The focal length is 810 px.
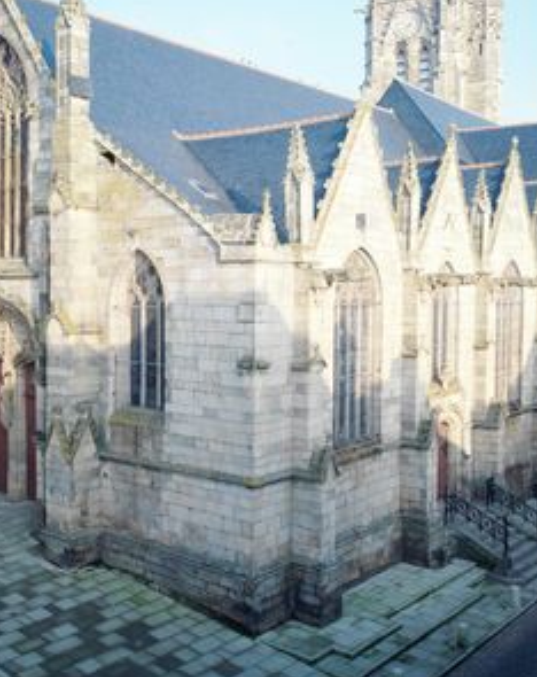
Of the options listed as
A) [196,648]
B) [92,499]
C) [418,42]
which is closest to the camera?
[196,648]

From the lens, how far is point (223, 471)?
57.0 feet

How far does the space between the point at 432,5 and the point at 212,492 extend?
3985 centimetres

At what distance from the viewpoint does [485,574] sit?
21.1 metres

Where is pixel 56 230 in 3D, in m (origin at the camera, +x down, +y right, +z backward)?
(-2.61, -5.09, -19.20)

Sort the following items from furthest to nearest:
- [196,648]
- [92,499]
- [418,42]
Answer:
[418,42] → [92,499] → [196,648]

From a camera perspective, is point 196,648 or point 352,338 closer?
point 196,648

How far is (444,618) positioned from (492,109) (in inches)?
1520

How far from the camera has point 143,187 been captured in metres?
18.5

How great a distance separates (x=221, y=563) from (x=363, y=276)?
738cm

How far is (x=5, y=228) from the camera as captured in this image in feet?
73.9

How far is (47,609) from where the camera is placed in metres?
17.6

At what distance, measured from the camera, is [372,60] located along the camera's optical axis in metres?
49.8

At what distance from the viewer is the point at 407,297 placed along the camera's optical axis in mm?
20630

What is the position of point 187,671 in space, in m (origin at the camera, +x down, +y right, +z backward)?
(6.06, -1.52, -15.64)

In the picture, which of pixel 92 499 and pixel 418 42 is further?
pixel 418 42

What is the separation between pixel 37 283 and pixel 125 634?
9.09 metres

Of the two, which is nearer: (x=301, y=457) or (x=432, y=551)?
(x=301, y=457)

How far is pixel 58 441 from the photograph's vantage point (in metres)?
19.4

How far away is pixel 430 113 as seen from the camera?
107ft

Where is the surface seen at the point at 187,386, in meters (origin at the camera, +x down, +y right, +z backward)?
(1.00, -1.79, -17.89)

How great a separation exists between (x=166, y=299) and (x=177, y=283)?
501 mm

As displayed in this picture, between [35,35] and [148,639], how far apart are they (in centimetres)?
1510
